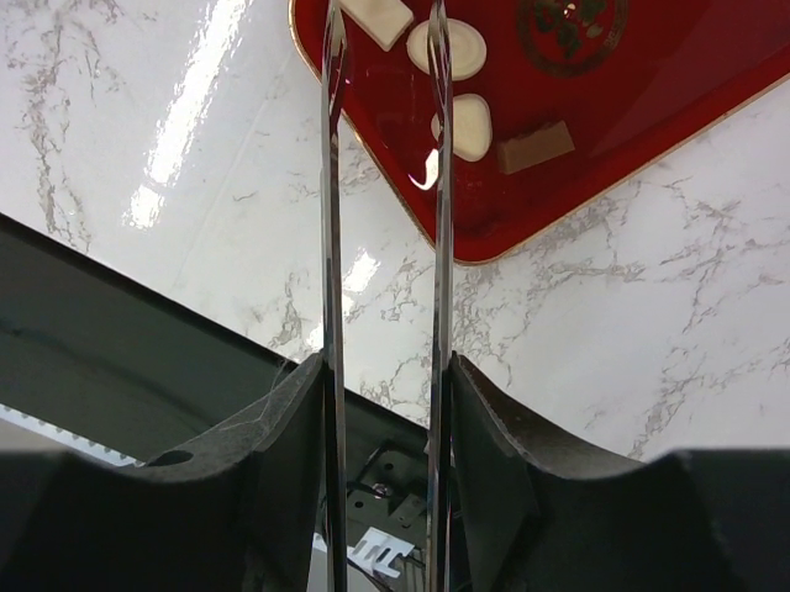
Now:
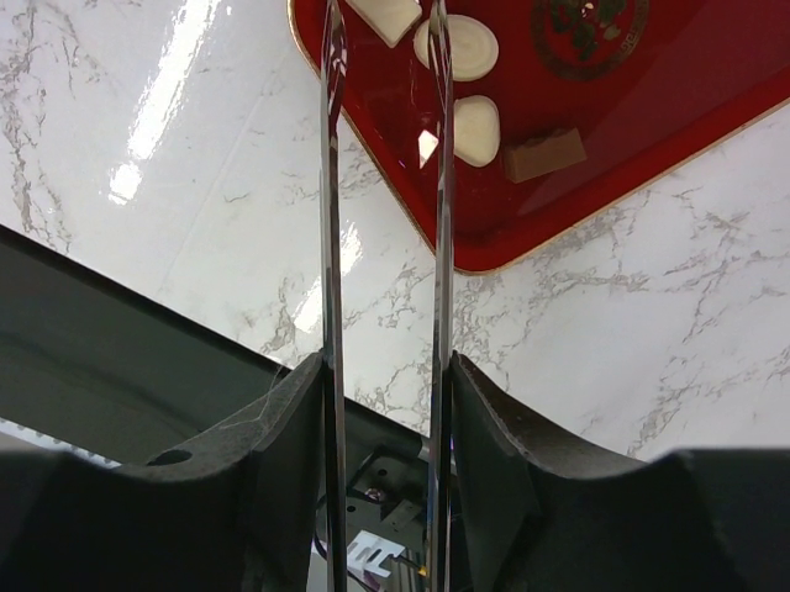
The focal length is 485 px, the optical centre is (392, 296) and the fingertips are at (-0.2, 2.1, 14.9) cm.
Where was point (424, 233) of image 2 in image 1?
[423, 228]
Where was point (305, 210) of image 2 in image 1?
[309, 207]
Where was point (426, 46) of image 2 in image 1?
[424, 49]
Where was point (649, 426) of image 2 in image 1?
[654, 419]
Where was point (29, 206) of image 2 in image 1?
[52, 208]
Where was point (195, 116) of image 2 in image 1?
[205, 120]
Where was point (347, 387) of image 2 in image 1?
[351, 383]
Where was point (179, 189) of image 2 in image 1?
[191, 189]
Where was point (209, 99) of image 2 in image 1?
[218, 104]
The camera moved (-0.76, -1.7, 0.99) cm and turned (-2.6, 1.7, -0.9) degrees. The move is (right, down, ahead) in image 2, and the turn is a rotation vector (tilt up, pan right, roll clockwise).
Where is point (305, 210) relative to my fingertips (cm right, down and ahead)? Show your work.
Match in image 1: (309, 207)
Lens distortion: small
Without the rotation = (309, 207) rotated by (2.6, -1.7, 0.9) degrees = (295, 182)
Disparity in y = 182 − 210 = -28 px
Pixels from centre = 182 − 296 = -114 px
Depth = (focal length × move down − pixels from centre × move ahead) / disparity = (485 × (-1.7) − (-114) × 0.99) / (-28) = (-824.5 − (-112.86)) / (-28) = -711.64 / (-28) = 25.4 cm
Right of the camera = (x − centre x) × depth / focal length = (305 − 392) × 25.4 / 485 = -4.6 cm
Down from the camera = (y − centre y) × depth / focal length = (210 − 296) × 25.4 / 485 = -4.5 cm
Offset = (right, down, depth) − fingertips = (-4.6, -4.5, 25.4) − (-0.2, 2.1, 14.9) = (-4.4, -6.6, 10.5) cm
Is that point where the fingertips would close? no
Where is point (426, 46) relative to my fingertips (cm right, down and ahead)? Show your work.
Match in image 1: (424, 49)
Lens distortion: small
Without the rotation = (424, 49) rotated by (2.6, -1.7, 0.9) degrees = (414, 21)
Disparity in y = 21 − 46 = -25 px
Pixels from centre = 21 − 296 = -275 px
Depth = (focal length × move down − pixels from centre × move ahead) / disparity = (485 × (-1.7) − (-275) × 0.99) / (-25) = (-824.5 − (-272.25)) / (-25) = -552.25 / (-25) = 22.1 cm
Right of the camera ≈ 1.6 cm
Down from the camera ≈ -11.6 cm
Offset = (right, down, depth) − fingertips = (1.6, -11.6, 22.1) − (-0.2, 2.1, 14.9) = (1.8, -13.7, 7.2) cm
Is that point where the fingertips would close? no
